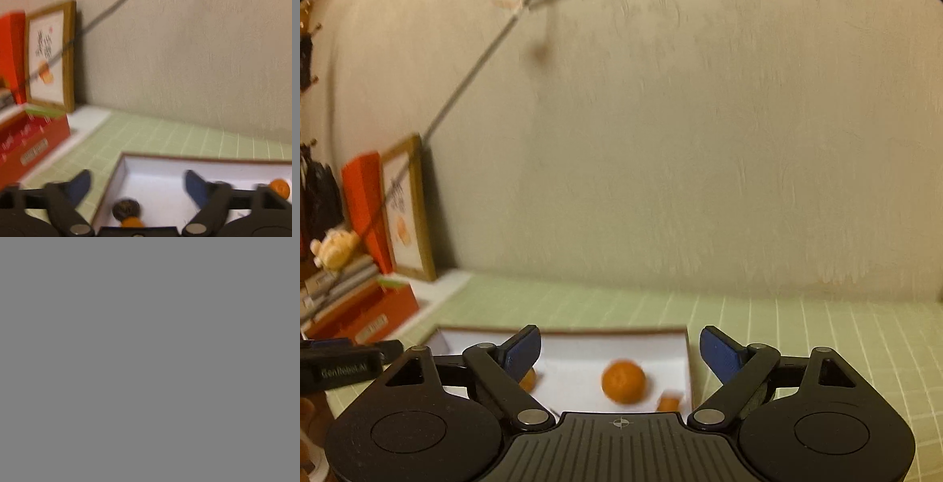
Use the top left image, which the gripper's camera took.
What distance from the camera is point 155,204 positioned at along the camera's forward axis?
10.63 inches

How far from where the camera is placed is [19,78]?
60.6 cm

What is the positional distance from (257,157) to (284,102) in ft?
0.521

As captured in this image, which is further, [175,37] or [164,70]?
[164,70]

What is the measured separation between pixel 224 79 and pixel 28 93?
64.5cm

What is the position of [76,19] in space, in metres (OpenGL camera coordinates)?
(-0.206, 0.302, -0.514)

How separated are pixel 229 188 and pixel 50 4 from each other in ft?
2.325

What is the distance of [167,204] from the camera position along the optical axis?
0.270 meters

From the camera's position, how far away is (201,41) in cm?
41.8

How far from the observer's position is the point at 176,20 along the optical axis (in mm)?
418

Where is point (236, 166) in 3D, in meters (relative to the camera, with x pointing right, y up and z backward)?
(0.151, -0.078, -0.294)

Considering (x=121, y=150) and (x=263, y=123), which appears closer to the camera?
(x=121, y=150)

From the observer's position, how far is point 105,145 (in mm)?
406

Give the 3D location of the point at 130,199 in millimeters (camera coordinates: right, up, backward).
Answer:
(-21, -111, -252)

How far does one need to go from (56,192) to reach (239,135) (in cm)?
43.6

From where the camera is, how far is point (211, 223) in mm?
62

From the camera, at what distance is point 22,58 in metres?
0.597

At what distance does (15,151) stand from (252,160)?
16.27 inches

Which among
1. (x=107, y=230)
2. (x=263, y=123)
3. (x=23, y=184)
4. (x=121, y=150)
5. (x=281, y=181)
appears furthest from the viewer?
(x=263, y=123)

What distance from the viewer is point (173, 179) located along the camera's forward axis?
31.4cm

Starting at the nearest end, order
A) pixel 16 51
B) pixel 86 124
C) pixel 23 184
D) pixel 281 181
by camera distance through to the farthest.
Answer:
1. pixel 281 181
2. pixel 23 184
3. pixel 86 124
4. pixel 16 51

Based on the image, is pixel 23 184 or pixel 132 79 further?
pixel 132 79

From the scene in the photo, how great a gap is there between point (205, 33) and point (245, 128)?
0.249m
